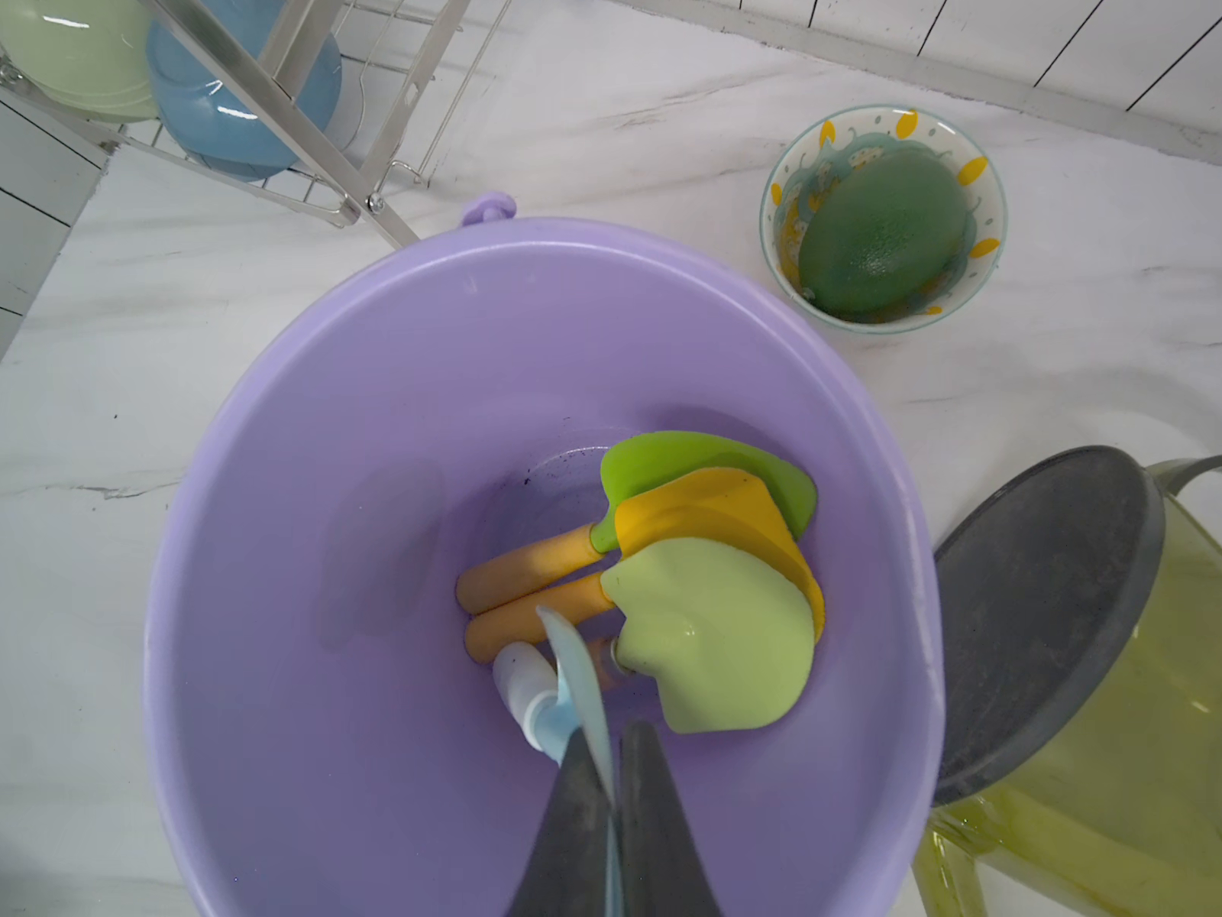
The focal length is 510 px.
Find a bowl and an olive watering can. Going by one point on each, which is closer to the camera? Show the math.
Bowl: at (855, 135), depth ≈ 27.9 cm
Olive watering can: at (1094, 673), depth ≈ 17.1 cm
Comparison: 17.1 < 27.9
Closer to the camera: olive watering can
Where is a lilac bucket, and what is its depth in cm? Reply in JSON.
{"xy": [402, 444], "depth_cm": 20.5}
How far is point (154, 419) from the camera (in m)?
0.354
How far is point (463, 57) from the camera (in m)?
0.373
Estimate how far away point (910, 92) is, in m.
0.335
